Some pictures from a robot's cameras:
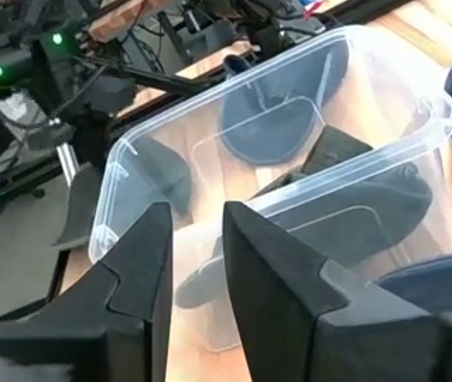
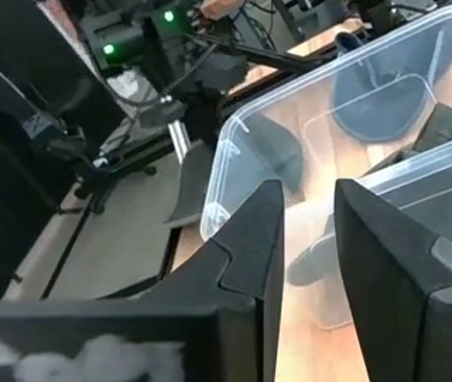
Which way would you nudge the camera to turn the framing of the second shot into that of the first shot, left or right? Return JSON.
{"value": "right"}
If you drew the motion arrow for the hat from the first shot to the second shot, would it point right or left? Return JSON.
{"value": "right"}
